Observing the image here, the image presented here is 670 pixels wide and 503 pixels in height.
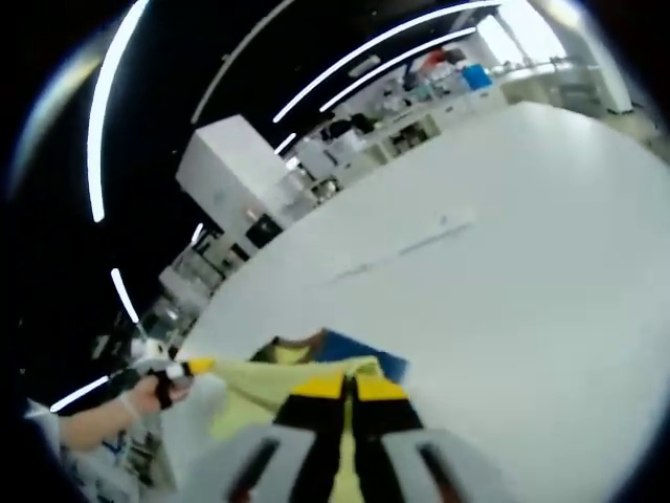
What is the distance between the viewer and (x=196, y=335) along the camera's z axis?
1028mm

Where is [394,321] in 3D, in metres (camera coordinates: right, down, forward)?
(0.056, 0.056, 0.237)

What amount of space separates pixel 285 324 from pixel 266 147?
3.31 meters

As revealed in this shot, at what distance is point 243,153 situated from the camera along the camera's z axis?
2473 mm

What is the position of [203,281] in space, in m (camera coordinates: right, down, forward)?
(-3.809, 0.289, 5.081)

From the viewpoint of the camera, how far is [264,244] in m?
2.64

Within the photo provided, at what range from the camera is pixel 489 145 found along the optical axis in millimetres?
363

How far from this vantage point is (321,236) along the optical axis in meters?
0.64

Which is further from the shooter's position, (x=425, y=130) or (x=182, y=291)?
(x=182, y=291)

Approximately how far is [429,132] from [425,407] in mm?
4916

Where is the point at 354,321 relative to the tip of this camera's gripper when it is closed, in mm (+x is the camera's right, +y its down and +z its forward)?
(2, 11, 155)

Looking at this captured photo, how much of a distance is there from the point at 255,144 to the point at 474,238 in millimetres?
3402

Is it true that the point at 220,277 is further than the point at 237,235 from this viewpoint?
Yes

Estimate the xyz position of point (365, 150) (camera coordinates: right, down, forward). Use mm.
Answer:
(223, -1248, 2034)

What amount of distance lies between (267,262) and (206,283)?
5450 millimetres

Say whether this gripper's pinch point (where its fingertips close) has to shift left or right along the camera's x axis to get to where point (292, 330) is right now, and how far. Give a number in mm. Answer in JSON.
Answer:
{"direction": "left", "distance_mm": 102}

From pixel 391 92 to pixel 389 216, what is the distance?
5.99 meters

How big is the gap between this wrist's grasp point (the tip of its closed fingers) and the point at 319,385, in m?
0.04

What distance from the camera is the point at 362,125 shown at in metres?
4.41

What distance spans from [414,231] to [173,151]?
3559mm

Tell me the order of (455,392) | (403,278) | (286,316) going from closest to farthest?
(455,392) → (403,278) → (286,316)

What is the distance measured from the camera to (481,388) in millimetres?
124

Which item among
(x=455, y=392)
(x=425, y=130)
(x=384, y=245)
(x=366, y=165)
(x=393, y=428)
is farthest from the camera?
(x=425, y=130)

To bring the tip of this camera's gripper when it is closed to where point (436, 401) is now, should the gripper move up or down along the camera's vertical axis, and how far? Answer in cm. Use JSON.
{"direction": "down", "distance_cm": 4.9}

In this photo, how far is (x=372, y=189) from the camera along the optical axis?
651 millimetres

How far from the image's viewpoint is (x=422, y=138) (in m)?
3.79

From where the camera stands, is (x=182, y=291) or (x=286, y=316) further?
(x=182, y=291)
